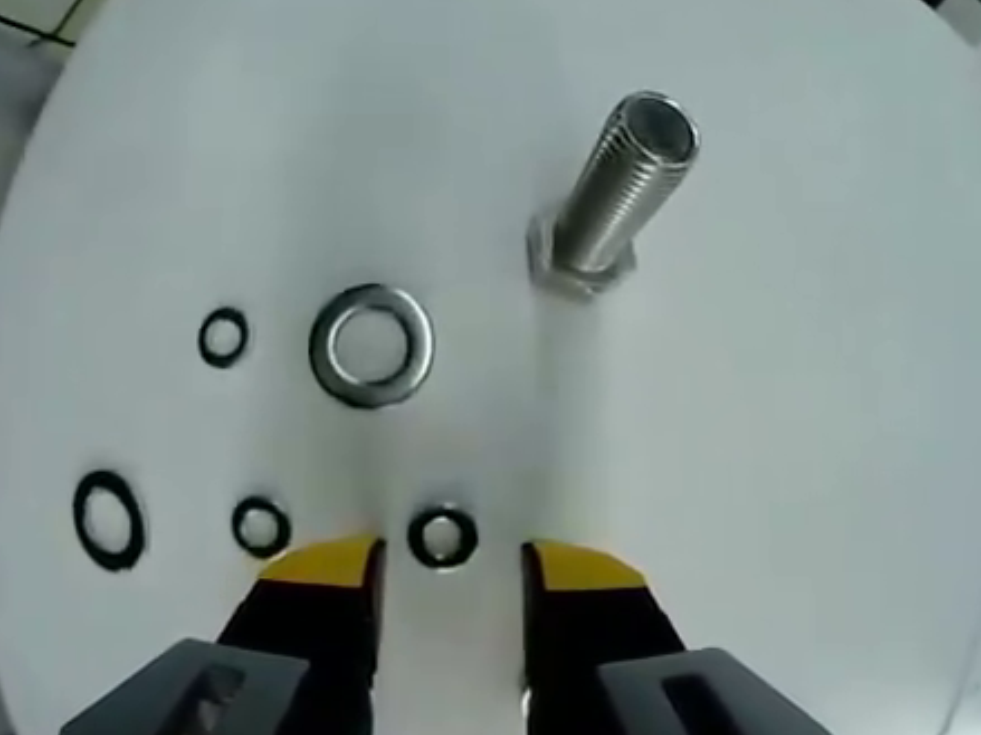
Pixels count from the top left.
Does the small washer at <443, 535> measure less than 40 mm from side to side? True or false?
True.
